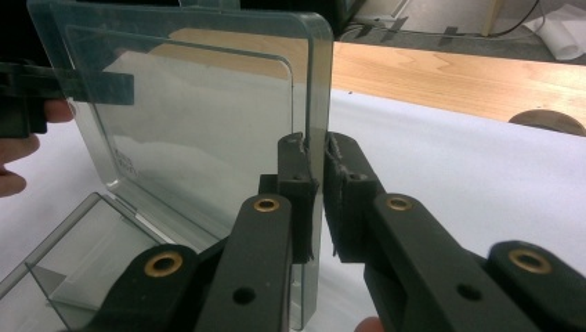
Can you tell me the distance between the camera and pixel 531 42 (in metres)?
1.166

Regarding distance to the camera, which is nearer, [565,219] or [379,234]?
[379,234]

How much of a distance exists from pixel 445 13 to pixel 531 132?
1.563 m

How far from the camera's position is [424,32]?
4.650 ft

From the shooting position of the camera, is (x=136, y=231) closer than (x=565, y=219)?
No

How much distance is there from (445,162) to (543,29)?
133.4 cm

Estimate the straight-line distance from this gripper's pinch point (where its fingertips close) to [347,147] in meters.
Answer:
0.020

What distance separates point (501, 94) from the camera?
10.11 inches

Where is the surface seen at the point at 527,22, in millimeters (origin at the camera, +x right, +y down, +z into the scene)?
(940, -575, 1188)

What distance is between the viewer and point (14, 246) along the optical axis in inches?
11.12

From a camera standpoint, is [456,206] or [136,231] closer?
[456,206]

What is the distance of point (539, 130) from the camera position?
0.206 meters

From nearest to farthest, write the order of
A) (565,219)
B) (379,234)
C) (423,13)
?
(379,234), (565,219), (423,13)

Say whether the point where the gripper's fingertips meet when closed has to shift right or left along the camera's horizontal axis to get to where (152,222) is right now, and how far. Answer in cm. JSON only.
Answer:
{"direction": "left", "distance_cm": 11.5}

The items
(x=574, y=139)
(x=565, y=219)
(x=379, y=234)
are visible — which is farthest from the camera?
(x=574, y=139)

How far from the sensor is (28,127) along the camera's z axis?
0.219 meters

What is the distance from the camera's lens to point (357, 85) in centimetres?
31.6

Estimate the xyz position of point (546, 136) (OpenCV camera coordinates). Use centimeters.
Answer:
(17.3, -2.1, 20.2)

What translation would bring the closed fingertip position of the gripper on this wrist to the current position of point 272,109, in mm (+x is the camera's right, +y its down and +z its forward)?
(-17, -33, 20)

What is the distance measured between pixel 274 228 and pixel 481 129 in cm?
21.3

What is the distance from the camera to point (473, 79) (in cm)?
27.6

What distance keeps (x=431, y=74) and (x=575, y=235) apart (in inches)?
7.33

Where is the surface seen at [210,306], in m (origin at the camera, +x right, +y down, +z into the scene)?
(-0.013, 0.023, 0.049)

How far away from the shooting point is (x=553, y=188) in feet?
0.589

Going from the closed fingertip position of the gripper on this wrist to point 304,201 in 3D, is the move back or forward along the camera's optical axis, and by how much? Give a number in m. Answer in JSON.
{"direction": "back", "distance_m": 0.030}

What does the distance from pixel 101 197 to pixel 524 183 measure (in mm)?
302

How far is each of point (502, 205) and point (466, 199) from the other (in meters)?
0.019
